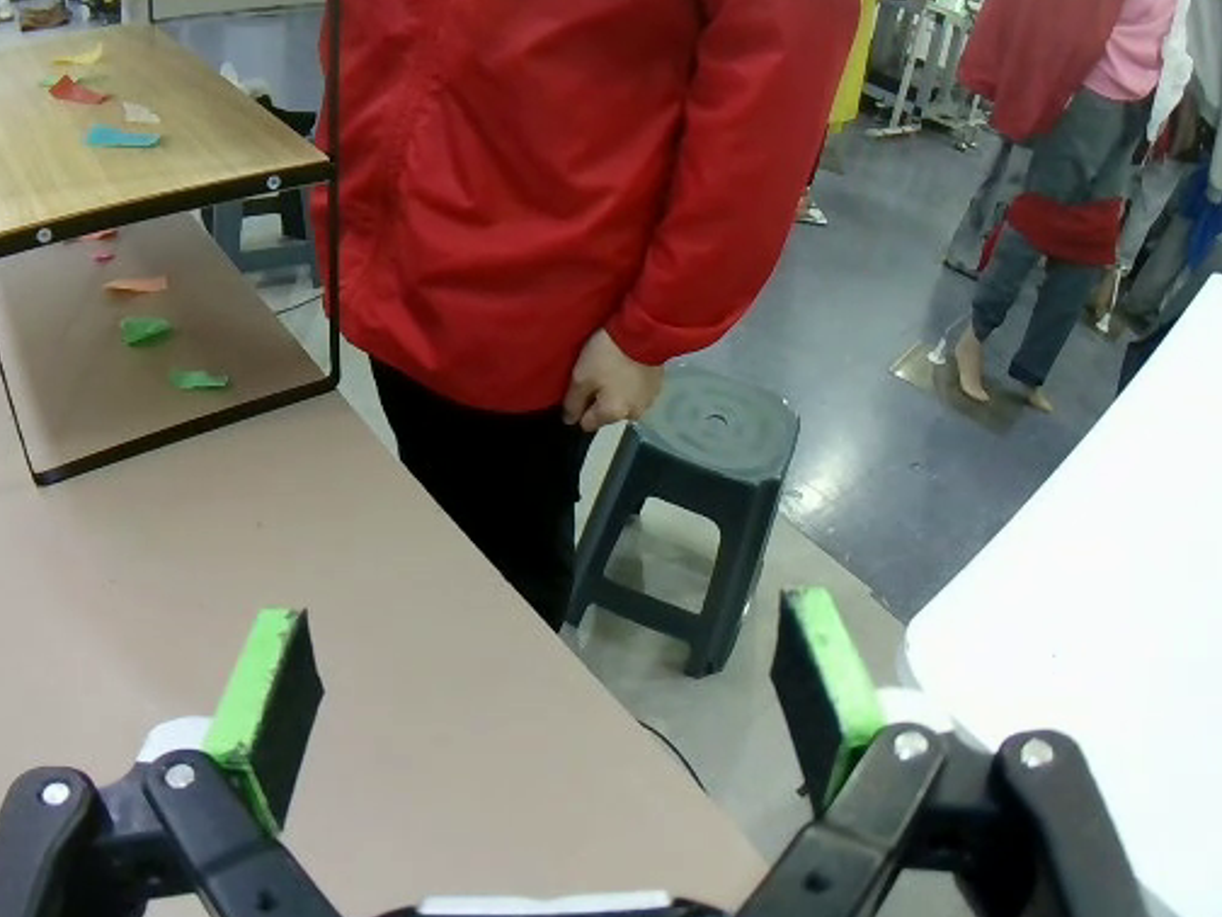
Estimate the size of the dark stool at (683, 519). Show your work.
True size ≈ 42.1 cm
Edge pixels: (646, 623), (734, 381)
Size in pixels = √((734 − 646)² + (623 − 381)²) = 258 px
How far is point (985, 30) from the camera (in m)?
1.863
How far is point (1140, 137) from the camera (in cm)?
175.0
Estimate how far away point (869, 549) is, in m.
1.712
